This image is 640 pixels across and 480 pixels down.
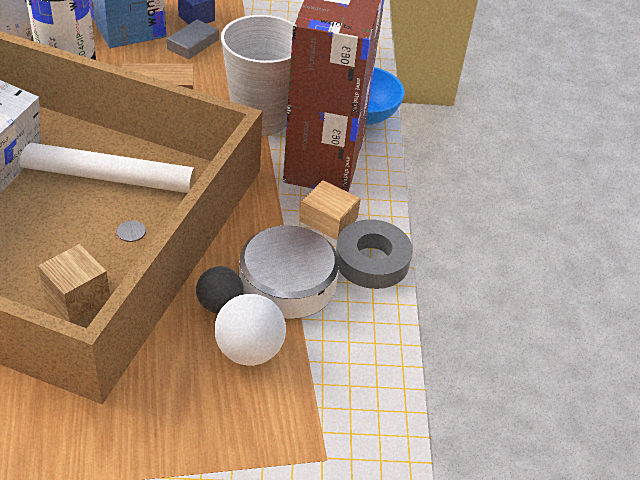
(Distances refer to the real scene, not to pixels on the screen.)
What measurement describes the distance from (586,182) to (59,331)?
196.2cm

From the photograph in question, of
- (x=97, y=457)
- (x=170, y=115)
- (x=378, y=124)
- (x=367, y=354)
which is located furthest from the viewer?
(x=378, y=124)

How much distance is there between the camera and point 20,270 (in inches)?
29.97

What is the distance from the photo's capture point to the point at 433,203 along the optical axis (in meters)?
2.256

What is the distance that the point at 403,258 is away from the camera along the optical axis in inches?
30.92

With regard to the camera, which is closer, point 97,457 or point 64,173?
point 97,457

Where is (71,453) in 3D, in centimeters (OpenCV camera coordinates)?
(-18.2, 15.6, 64.7)

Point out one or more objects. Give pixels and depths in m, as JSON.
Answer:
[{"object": "ball", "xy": [250, 329], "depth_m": 0.676}, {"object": "cup", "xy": [259, 75], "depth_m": 0.851}]

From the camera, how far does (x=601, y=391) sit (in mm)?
1885

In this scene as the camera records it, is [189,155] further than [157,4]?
No

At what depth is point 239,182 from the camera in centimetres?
82.8

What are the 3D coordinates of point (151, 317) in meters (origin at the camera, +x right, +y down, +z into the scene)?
(-0.137, 0.063, 0.720)

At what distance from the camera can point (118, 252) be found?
78.5cm

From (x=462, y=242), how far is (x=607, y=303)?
367 mm

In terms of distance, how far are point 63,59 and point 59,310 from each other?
0.271 meters

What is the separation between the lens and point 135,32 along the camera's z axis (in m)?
1.005

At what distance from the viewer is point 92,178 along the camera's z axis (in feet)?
2.784

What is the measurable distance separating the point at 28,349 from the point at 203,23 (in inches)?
19.70
